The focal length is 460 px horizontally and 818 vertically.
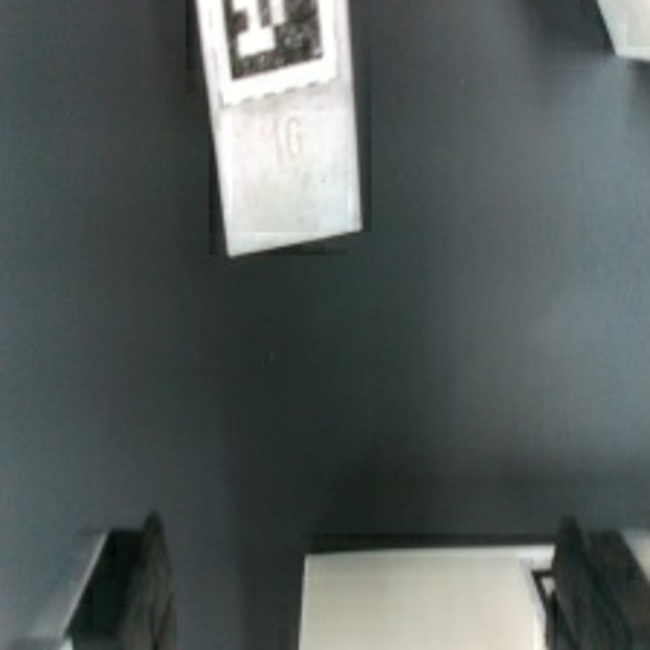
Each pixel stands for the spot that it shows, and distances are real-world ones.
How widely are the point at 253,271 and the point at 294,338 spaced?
0.055 ft

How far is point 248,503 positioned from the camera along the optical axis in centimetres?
15.1

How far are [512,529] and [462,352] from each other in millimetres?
40

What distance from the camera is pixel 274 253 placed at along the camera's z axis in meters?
0.135

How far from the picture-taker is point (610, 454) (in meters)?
0.147

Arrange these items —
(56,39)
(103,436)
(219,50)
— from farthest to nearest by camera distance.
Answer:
(103,436), (56,39), (219,50)

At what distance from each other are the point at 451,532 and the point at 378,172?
0.237ft

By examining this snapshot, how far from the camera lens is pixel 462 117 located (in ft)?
0.419

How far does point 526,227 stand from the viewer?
5.25 inches

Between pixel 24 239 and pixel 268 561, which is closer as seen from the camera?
pixel 24 239

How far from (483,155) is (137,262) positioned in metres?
0.102

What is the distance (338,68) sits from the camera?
0.096 m

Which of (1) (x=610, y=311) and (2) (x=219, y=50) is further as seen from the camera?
(1) (x=610, y=311)

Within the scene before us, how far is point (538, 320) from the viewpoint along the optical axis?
139 millimetres

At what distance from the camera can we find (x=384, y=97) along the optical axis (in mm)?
127

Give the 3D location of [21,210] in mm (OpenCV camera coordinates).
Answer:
(-89, -18, 133)

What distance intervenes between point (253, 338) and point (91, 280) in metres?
0.049

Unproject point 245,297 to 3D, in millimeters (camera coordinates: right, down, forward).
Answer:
(-25, -4, 138)

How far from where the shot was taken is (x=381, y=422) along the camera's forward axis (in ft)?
0.477

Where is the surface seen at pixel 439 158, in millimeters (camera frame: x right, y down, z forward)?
(31, -26, 130)

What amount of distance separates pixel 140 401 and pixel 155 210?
35mm

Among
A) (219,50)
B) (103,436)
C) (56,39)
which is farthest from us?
(103,436)
